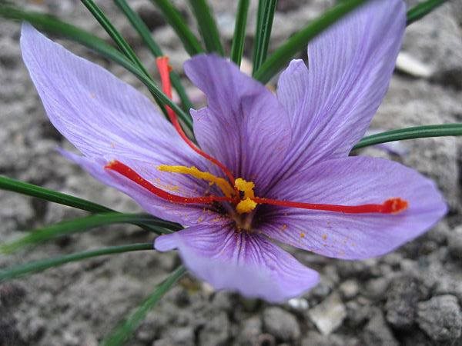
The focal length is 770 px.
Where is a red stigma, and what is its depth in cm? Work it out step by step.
Position in the image: (343, 209)
Edges: (252, 198), (406, 207)
Span in the image = sqrt((406 - 252)**2 + (207 - 198)**2) = 154 px
Physical span ~ 2.5 cm
Distance = focal length * physical span / span in the image = 770 * 2.5 / 154 = 12.5 cm
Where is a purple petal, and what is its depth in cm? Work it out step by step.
Position in the image: (112, 127)
Edges: (21, 38), (202, 217)
Span in the image = sqrt((202 - 21)**2 + (217 - 38)**2) = 255 px
Physical span ~ 4.8 cm
Distance = focal length * physical span / span in the image = 770 * 4.8 / 255 = 14.5 cm
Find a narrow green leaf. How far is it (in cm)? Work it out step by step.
Position in the image: (411, 134)
Edges: (353, 148), (461, 127)
Span in the image = sqrt((461 - 353)**2 + (148 - 127)**2) = 110 px
Physical span ~ 2.0 cm
Distance = focal length * physical span / span in the image = 770 * 2.0 / 110 = 14.0 cm
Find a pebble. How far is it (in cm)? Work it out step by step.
Position in the image: (402, 301)
Edges: (398, 328), (406, 276)
Span in the image = sqrt((406 - 398)**2 + (328 - 276)**2) = 53 px
Physical span ~ 1.2 cm
Distance = focal length * physical span / span in the image = 770 * 1.2 / 53 = 17.4 cm
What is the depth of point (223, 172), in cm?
15.1
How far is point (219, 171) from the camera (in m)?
0.151
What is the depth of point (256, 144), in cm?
14.3
